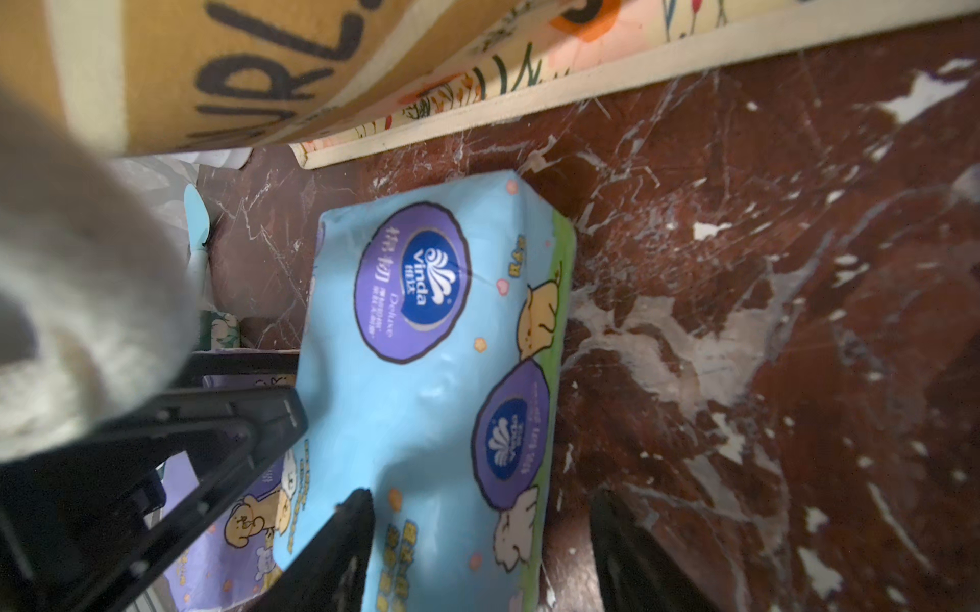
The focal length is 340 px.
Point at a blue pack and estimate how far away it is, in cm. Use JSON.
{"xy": [426, 379], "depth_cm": 9.6}
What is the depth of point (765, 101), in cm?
10.2
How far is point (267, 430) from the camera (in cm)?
10.3
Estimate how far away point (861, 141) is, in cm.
8.9
